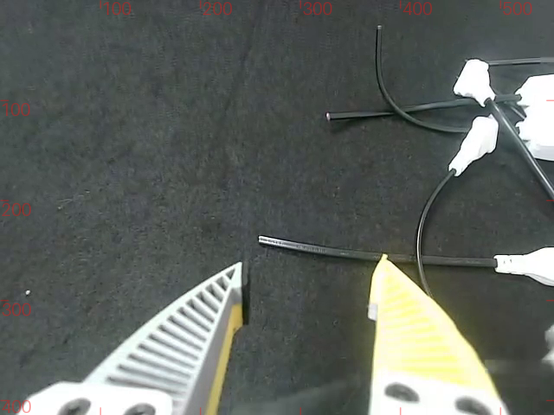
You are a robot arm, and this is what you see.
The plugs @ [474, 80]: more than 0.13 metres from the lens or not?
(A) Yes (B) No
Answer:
A
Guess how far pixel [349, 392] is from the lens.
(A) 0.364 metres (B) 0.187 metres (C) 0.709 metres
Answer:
B
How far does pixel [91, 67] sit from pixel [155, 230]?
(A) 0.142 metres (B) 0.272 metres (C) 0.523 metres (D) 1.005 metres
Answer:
A
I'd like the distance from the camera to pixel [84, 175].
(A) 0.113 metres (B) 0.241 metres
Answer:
B
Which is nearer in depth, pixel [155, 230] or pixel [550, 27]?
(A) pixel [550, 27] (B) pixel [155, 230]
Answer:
B
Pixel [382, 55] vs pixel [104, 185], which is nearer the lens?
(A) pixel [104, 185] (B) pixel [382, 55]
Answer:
A
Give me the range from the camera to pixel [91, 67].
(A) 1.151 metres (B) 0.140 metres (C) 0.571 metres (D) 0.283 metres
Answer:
D
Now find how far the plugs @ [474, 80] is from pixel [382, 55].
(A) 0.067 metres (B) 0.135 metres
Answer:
A
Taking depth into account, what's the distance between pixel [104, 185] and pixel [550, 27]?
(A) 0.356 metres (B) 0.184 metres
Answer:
A
